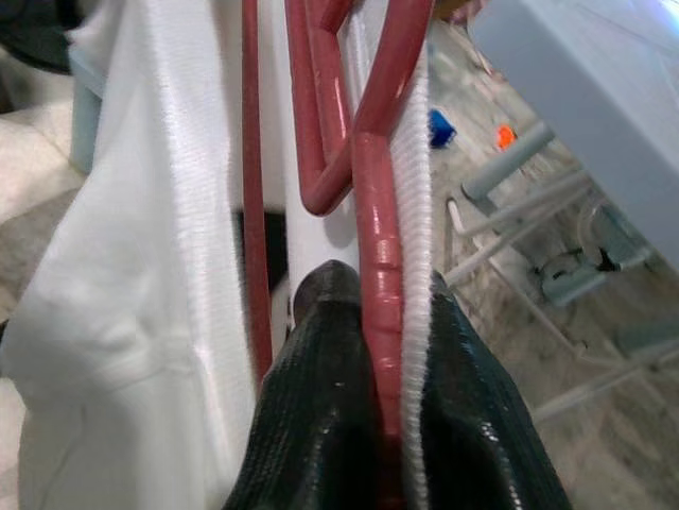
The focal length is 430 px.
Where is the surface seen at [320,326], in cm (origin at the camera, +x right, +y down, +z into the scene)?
(-0.3, 1.2, 6.5)

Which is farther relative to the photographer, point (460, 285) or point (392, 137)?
point (460, 285)

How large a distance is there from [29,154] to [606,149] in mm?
1004

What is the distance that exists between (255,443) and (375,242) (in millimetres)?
33

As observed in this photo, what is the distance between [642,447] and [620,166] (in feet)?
3.897

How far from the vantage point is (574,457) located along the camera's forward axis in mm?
1021

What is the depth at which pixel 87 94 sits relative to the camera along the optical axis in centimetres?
75.1

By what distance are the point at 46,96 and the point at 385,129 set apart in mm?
1113

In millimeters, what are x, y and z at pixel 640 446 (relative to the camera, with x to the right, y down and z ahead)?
(789, 515, 1123)

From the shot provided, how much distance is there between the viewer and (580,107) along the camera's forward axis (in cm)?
28.4

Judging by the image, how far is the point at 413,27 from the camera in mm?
62

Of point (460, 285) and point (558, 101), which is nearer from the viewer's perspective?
point (558, 101)

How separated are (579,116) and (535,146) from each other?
884 millimetres

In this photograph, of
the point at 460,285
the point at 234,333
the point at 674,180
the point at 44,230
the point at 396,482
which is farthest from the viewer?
the point at 460,285

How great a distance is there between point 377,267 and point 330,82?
0.052m

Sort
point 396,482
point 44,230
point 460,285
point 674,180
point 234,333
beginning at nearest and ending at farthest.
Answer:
1. point 396,482
2. point 234,333
3. point 674,180
4. point 44,230
5. point 460,285

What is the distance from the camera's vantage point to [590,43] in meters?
0.290

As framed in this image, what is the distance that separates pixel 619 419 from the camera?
1.137 metres

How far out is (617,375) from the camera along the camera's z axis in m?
0.836

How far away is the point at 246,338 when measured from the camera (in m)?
0.102

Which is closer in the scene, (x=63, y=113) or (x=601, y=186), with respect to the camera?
(x=601, y=186)

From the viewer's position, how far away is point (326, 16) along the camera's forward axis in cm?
10.3

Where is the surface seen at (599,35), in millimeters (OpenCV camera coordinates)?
(186, -153, 304)
